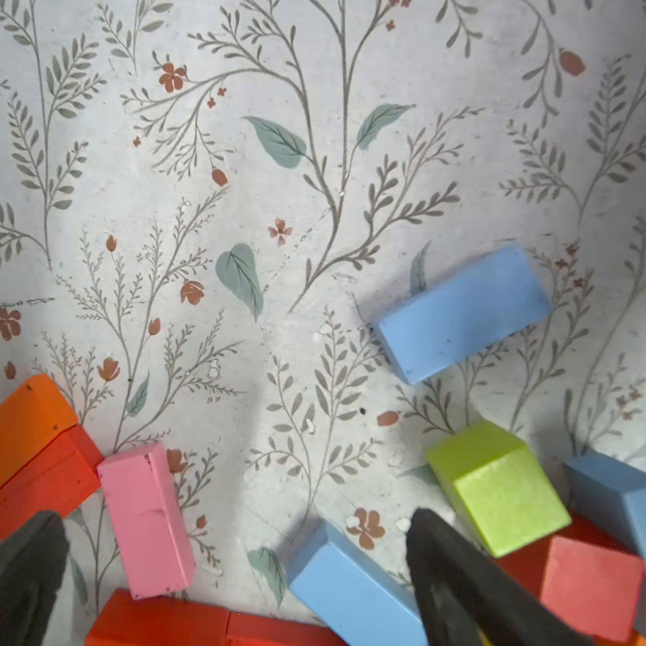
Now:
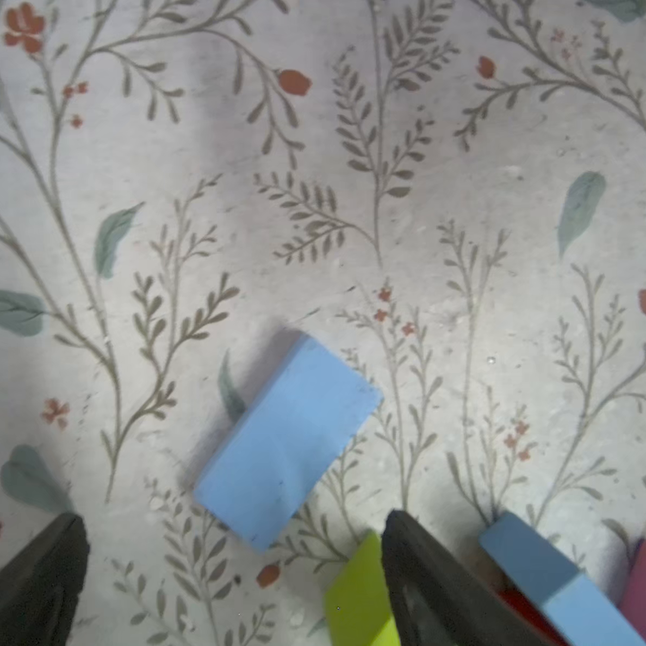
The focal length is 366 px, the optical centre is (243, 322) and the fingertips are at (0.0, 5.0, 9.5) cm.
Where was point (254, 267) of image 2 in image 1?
[479, 187]
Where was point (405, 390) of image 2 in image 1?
[555, 327]
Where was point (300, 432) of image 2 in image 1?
[479, 311]
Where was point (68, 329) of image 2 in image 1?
[317, 174]
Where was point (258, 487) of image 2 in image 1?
[429, 336]
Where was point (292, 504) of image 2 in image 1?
[445, 363]
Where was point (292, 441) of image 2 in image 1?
[469, 315]
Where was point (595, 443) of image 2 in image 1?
out of view
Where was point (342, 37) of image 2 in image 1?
[625, 45]
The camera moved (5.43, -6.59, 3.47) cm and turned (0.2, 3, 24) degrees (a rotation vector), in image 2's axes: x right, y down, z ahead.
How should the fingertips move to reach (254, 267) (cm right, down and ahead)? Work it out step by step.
Same point in image 1: (479, 187)
Lens distortion: small
Without the rotation = (479, 187) rotated by (-0.2, -3, -24) degrees = (381, 114)
Disparity in y = 114 − 267 = -153 px
Pixels from centre = 114 − 322 = -208 px
Depth = (focal length × move down − pixels from centre × move ahead) ÷ disparity = (366 × (-6.59) − (-208) × 3.47) ÷ (-153) = (-2411.94 − (-721.76)) ÷ (-153) = -1690.18 ÷ (-153) = 11.0 cm
Right of the camera = (x − centre x) × depth ÷ focal length = (254 − 243) × 11.0 ÷ 366 = 0.3 cm
Down from the camera = (y − centre y) × depth ÷ focal length = (267 − 322) × 11.0 ÷ 366 = -1.7 cm
From the fingertips = (right, down, depth) − fingertips = (0.3, -1.7, 11.0) − (0.0, 5.0, 9.5) = (0.3, -6.7, 1.5) cm
Between the fingers? no
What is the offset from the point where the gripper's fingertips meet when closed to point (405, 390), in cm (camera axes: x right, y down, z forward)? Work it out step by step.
Same point in image 1: (555, 327)
Lens distortion: small
Without the rotation = (555, 327) rotated by (-0.2, -3, -24) degrees = (500, 210)
Disparity in y = 210 − 390 = -180 px
Pixels from centre = 210 − 322 = -112 px
Depth = (focal length × move down − pixels from centre × move ahead) ÷ disparity = (366 × (-6.59) − (-112) × 3.47) ÷ (-180) = (-2411.94 − (-388.64)) ÷ (-180) = -2023.3 ÷ (-180) = 11.2 cm
Right of the camera = (x − centre x) × depth ÷ focal length = (405 − 243) × 11.2 ÷ 366 = 5.0 cm
Down from the camera = (y − centre y) × depth ÷ focal length = (390 − 322) × 11.2 ÷ 366 = 2.1 cm
From the fingertips = (right, down, depth) − fingertips = (5.0, 2.1, 11.2) − (0.0, 5.0, 9.5) = (5.0, -2.9, 1.7) cm
Between the fingers? no
